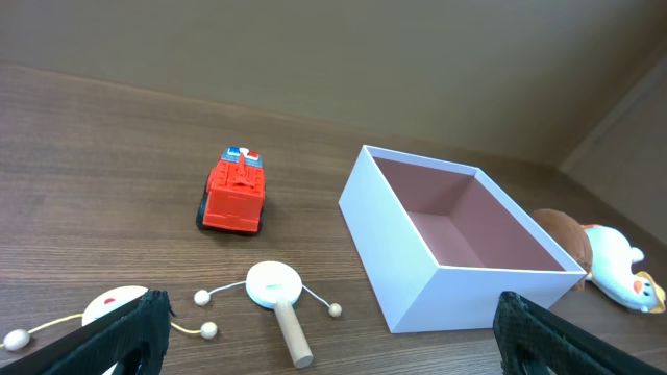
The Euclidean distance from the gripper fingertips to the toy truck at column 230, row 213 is 0.23 metres.
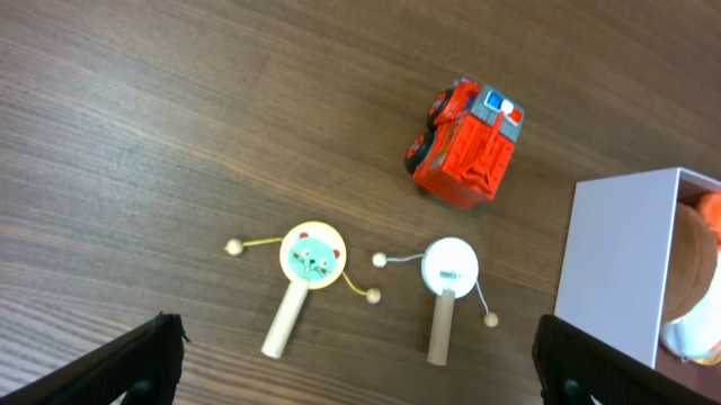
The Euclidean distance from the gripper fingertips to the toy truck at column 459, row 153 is 0.18 metres.
